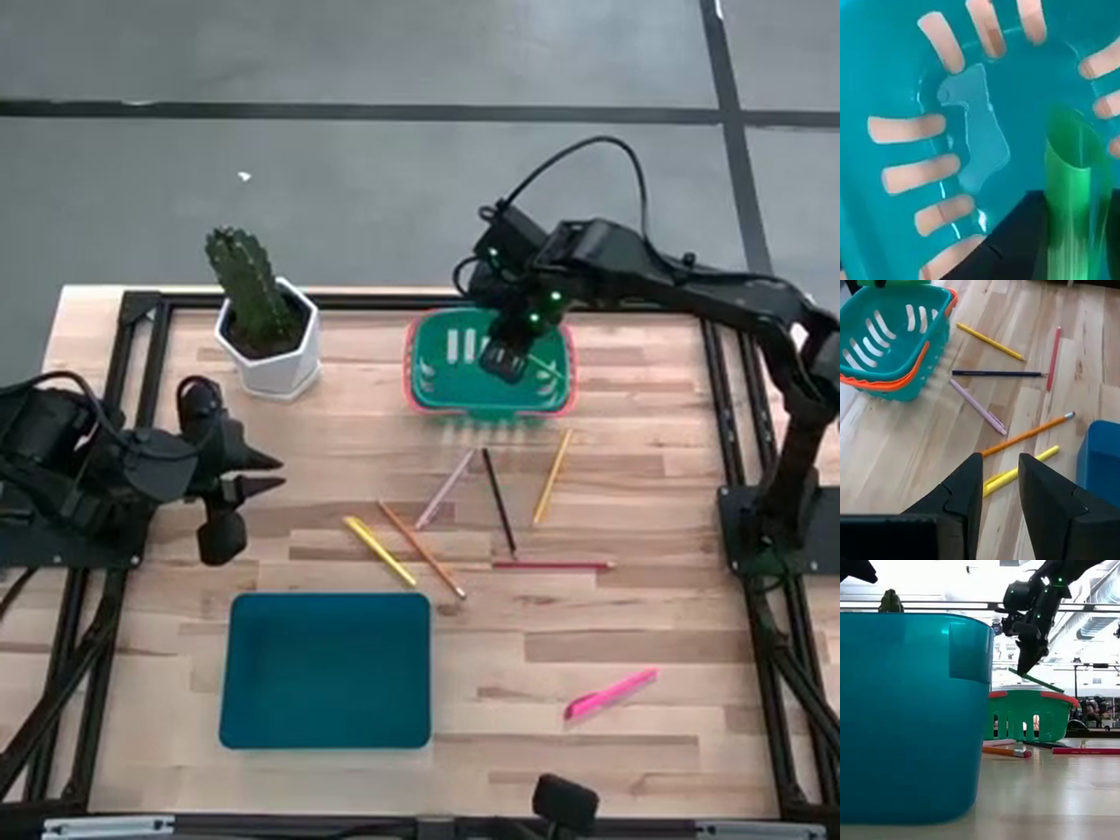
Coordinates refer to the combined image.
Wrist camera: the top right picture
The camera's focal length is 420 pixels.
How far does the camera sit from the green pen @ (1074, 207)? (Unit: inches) 3.9 in
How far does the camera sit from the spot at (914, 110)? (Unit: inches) 10.2 in
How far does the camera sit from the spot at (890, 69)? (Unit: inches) 8.9 in
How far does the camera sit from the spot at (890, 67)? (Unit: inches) 8.8 in
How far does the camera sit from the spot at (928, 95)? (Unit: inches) 10.3 in
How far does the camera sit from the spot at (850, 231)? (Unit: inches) 6.4 in
